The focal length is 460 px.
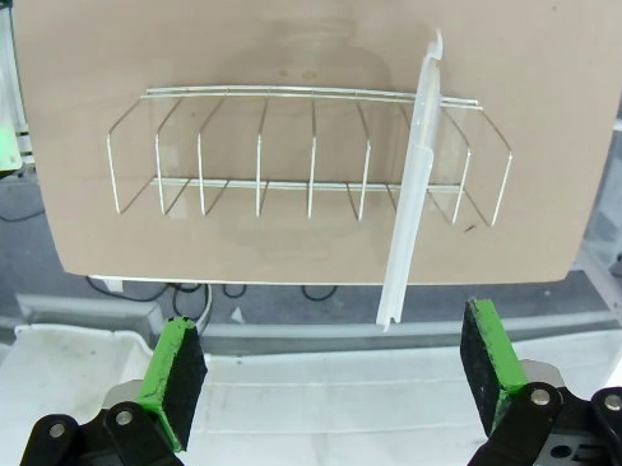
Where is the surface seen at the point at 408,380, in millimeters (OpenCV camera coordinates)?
(346, 534, 1593)

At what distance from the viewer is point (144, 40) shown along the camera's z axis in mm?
361

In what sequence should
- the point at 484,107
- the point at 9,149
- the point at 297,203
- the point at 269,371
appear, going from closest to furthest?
1. the point at 484,107
2. the point at 297,203
3. the point at 9,149
4. the point at 269,371

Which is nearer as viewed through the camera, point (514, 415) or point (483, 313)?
point (514, 415)

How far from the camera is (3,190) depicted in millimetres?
1431

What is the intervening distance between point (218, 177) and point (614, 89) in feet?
1.325

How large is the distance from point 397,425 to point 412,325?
1.451ft

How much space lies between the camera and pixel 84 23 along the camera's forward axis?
35.0 cm

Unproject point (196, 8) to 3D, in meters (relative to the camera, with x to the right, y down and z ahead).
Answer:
(-0.098, -0.187, 0.349)

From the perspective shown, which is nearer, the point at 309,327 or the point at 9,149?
the point at 9,149

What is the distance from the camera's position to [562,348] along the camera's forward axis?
1.675 meters

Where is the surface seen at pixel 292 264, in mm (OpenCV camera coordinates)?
(-19, 32, 481)

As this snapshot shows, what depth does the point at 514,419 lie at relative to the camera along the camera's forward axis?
0.084 metres

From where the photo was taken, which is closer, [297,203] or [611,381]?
[297,203]

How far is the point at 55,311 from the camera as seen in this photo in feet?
5.560

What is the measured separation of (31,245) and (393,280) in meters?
1.677

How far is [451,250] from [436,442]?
1.114 meters

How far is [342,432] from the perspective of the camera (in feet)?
4.588

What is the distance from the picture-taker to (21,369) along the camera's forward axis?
143.9 centimetres

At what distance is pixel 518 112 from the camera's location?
39.6 centimetres

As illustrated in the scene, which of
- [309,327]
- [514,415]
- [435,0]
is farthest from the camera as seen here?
[309,327]

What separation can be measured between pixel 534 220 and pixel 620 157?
118.1cm

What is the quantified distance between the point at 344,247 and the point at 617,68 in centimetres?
33.7
